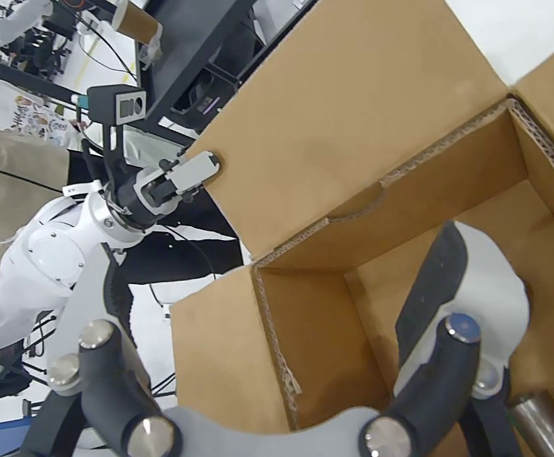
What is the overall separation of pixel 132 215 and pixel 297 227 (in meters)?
0.193

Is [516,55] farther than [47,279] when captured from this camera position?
No

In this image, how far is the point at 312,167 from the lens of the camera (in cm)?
24.3

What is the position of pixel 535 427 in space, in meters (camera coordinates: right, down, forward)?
(0.199, 0.155, 0.235)

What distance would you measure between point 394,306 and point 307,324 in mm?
114

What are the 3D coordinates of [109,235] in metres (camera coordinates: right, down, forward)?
(-0.189, 0.011, 0.361)

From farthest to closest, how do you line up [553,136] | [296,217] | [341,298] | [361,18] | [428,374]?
[341,298], [296,217], [361,18], [553,136], [428,374]

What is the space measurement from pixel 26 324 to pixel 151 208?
30.1 centimetres

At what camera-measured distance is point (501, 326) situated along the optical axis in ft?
0.244

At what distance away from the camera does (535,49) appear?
28.7 centimetres

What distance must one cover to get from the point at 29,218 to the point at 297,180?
64.6 centimetres

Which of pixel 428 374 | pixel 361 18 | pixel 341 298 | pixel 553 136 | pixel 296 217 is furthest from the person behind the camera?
pixel 341 298

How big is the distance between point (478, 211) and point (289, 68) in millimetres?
228

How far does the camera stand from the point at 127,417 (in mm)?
63

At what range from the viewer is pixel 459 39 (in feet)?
0.570

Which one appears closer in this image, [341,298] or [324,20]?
[324,20]

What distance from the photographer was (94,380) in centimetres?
7.1

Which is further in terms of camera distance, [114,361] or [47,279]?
[47,279]

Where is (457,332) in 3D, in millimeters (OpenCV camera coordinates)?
(40, 24, 71)

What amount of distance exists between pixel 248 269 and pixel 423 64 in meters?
0.212

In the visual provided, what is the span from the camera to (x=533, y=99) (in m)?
0.159

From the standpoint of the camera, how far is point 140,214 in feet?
1.121

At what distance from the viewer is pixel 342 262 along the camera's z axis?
35.3 centimetres
